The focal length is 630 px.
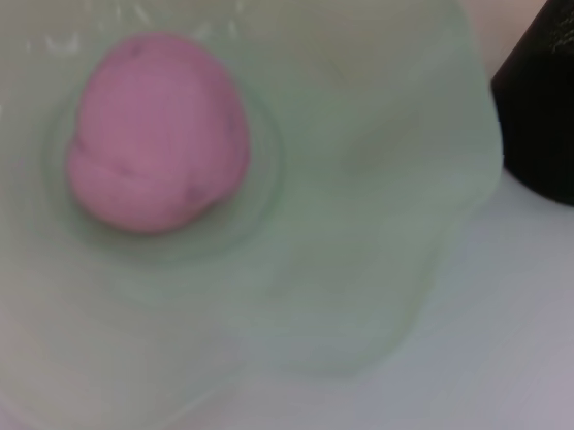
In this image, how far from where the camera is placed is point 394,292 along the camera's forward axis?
0.237 metres

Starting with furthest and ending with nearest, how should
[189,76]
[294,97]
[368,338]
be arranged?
[294,97] → [368,338] → [189,76]

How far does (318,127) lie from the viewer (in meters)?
0.261

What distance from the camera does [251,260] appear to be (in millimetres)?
231

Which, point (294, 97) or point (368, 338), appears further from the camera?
point (294, 97)

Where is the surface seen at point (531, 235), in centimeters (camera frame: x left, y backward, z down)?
(-10.0, -26.0, 0.8)

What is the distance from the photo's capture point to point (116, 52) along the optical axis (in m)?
0.204

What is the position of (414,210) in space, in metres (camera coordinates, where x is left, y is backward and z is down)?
(-0.050, -0.246, -0.002)

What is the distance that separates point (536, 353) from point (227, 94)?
0.147 metres

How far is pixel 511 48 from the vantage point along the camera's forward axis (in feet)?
0.998

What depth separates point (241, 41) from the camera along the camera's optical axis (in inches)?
10.69

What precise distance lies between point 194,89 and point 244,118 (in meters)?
0.026

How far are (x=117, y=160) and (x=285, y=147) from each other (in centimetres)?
8.0

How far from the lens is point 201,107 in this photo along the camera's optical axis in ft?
0.653

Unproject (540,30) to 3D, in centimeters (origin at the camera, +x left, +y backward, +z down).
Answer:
(-9.6, -24.1, -7.0)

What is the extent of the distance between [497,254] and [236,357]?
0.368 feet

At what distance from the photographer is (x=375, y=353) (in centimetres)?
22.6

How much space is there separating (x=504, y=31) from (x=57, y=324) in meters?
0.243

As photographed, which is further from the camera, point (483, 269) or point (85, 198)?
point (483, 269)

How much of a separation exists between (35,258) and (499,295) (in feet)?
0.561

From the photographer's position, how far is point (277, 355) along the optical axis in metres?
0.219

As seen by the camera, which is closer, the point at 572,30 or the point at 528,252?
the point at 572,30

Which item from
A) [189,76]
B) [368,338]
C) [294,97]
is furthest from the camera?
[294,97]
